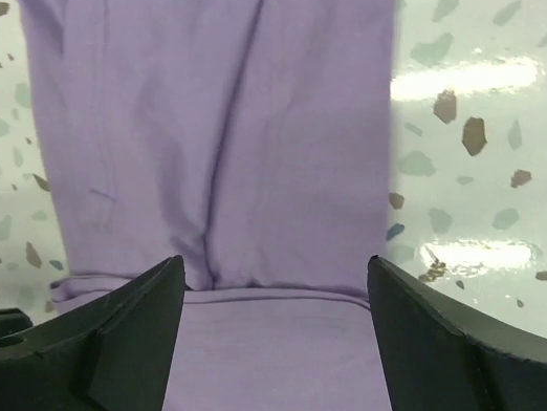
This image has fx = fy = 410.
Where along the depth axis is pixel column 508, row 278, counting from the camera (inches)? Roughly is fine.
The depth of pixel column 508, row 278 is 9 inches.
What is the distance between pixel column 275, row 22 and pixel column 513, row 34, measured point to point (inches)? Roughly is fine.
In the real scene, pixel column 275, row 22 and pixel column 513, row 34 are separated by 5 inches, point to point.
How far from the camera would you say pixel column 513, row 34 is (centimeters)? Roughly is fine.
Pixel column 513, row 34 is at a depth of 21 centimeters.
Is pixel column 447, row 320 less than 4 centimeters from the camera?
No
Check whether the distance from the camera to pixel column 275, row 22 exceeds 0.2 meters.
Yes
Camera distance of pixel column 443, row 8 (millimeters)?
Pixel column 443, row 8 has a depth from the camera of 216 millimeters.
